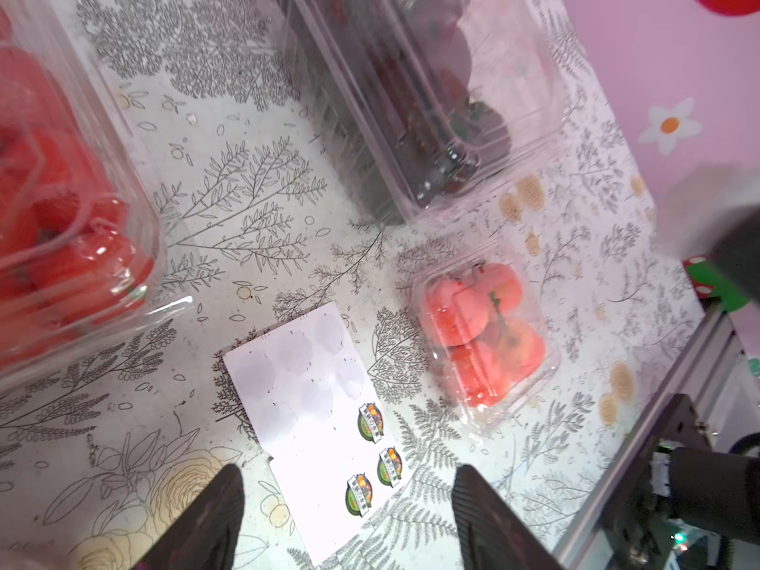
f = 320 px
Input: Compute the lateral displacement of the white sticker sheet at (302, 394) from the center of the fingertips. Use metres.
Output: 0.028 to the left
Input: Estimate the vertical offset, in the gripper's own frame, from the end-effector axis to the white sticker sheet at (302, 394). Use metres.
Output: 0.040 down
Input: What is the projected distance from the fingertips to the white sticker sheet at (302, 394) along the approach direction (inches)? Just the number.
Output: 2.9
